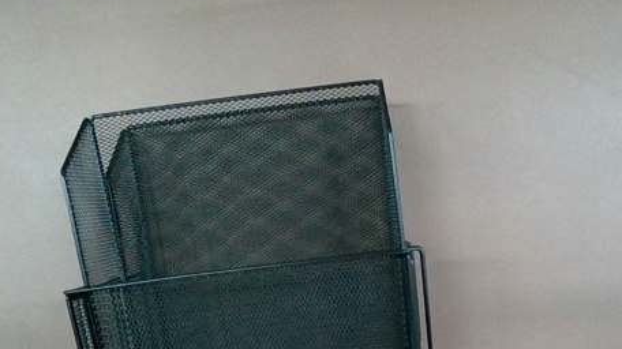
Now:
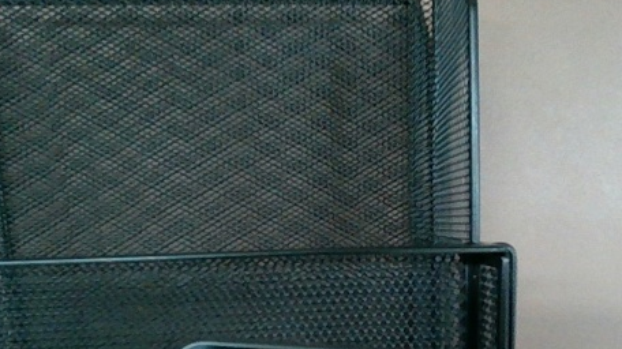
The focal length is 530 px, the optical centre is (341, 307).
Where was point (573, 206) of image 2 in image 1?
[494, 212]
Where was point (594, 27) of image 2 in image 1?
[495, 99]
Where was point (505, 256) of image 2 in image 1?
[415, 253]
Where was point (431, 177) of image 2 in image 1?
[393, 207]
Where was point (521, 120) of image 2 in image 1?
[454, 162]
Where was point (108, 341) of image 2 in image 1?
[214, 319]
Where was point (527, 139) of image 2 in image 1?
[459, 173]
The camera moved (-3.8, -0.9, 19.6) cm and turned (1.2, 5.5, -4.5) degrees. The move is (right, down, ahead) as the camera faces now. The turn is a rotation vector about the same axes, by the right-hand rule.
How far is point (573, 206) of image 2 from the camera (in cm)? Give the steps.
In image 1: (494, 212)
Lens distortion: small
Corrected for the turn = (494, 212) rotated by (-1.2, -5.5, 4.5) degrees = (446, 235)
Parallax in x = 446 − 573 = -127 px
Pixels from centre = 446 − 341 = 105 px
Depth = (focal length × move right − pixels from centre × move ahead) ÷ parallax = (530 × (-3.8) − 105 × 19.6) ÷ (-127) = (-2014 − 2058) ÷ (-127) = -4072 ÷ (-127) = 32.1 cm
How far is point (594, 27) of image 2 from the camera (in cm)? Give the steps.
In image 1: (495, 99)
Lens distortion: small
Corrected for the turn = (495, 99) rotated by (-1.2, -5.5, 4.5) degrees = (455, 127)
Parallax in x = 455 − 594 = -139 px
Pixels from centre = 455 − 341 = 114 px
Depth = (focal length × move right − pixels from centre × move ahead) ÷ parallax = (530 × (-3.8) − 114 × 19.6) ÷ (-139) = (-2014 − 2234.4) ÷ (-139) = -4248.4 ÷ (-139) = 30.6 cm
